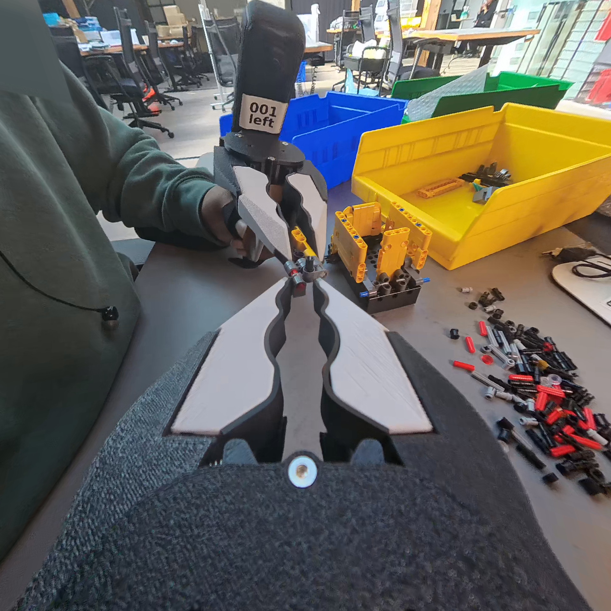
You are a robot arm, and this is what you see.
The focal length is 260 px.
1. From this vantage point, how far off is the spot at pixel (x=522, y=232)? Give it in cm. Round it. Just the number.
31
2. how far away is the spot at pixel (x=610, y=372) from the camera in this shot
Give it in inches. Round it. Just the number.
8
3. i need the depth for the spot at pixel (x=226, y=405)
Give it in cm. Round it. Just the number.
7
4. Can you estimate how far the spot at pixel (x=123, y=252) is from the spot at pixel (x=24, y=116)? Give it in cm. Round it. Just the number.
25
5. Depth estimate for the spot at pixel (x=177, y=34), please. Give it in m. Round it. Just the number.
4.55
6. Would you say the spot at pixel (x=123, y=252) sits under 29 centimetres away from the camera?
No
